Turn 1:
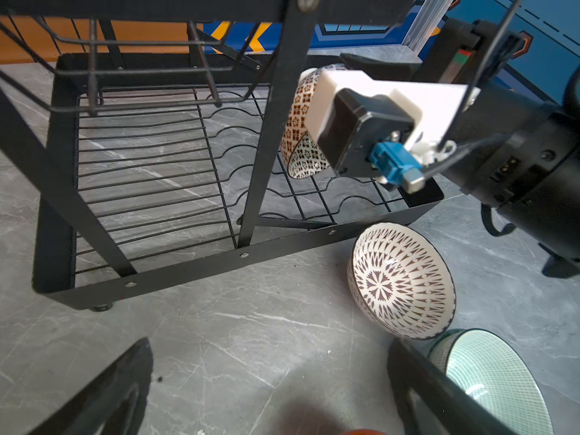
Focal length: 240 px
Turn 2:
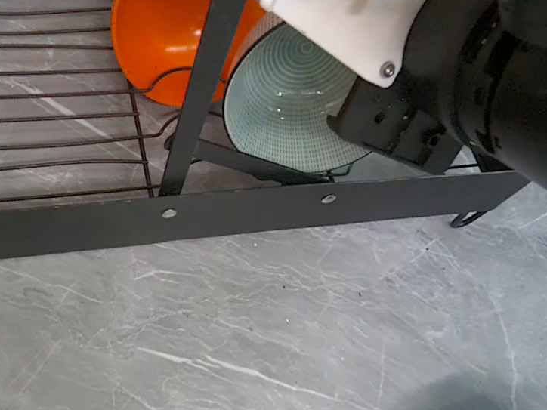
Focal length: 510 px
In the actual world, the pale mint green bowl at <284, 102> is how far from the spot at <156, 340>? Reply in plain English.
The Euclidean distance from the pale mint green bowl at <284, 102> to the spot at <156, 340> measures 0.148 m.
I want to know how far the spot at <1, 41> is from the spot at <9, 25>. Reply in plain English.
The spot at <1, 41> and the spot at <9, 25> are 0.016 m apart.
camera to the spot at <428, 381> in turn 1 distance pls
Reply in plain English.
The spot at <428, 381> in turn 1 sits 0.080 m from the camera.
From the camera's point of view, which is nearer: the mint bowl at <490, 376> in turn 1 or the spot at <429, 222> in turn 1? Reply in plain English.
Of the mint bowl at <490, 376> in turn 1 and the spot at <429, 222> in turn 1, the shallower in depth is the mint bowl at <490, 376> in turn 1.
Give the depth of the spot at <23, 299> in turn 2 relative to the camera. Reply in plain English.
The spot at <23, 299> in turn 2 is at a depth of 0.273 m.
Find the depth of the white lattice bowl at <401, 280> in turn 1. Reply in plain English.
The range from the camera to the white lattice bowl at <401, 280> in turn 1 is 0.307 m.
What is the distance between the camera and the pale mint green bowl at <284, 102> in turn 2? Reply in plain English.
The distance between the lens and the pale mint green bowl at <284, 102> in turn 2 is 0.296 m.
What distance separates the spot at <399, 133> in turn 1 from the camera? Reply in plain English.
Along the camera's viewing axis, the spot at <399, 133> in turn 1 is 0.121 m out.
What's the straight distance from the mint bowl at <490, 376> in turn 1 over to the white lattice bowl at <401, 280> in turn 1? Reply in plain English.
As the crow flies, the mint bowl at <490, 376> in turn 1 to the white lattice bowl at <401, 280> in turn 1 is 0.109 m.
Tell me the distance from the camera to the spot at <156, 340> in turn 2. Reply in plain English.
Looking through the camera, the spot at <156, 340> in turn 2 is about 0.291 m away.
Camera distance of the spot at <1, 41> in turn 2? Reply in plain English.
The distance between the camera and the spot at <1, 41> in turn 2 comes out to 0.347 m.
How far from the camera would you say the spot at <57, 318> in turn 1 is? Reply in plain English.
Seen from the camera, the spot at <57, 318> in turn 1 lies at a depth of 0.210 m.
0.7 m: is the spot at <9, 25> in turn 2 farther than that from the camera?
No
